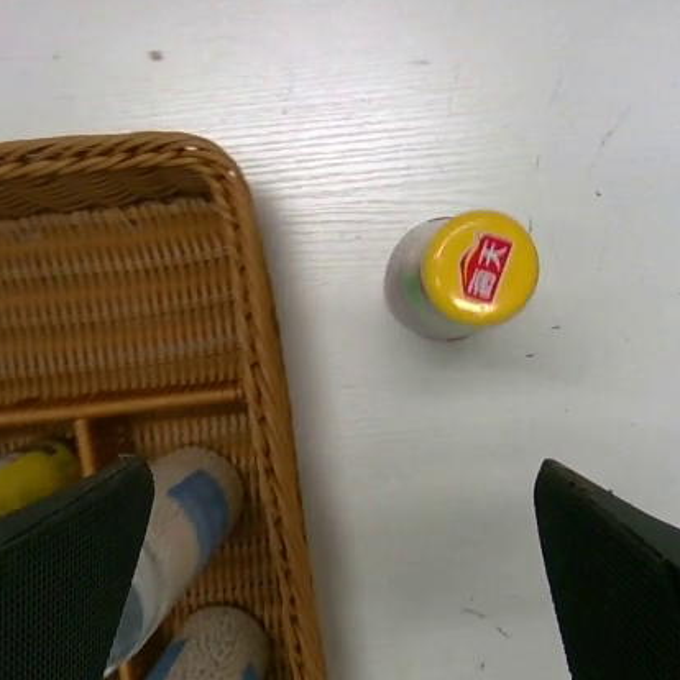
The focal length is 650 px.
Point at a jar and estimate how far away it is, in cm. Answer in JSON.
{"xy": [460, 271], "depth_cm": 18.0}
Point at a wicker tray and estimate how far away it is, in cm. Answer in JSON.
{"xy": [51, 284], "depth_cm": 36.5}
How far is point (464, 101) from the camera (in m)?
0.351
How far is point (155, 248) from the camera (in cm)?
35.8
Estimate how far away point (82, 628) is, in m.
0.115
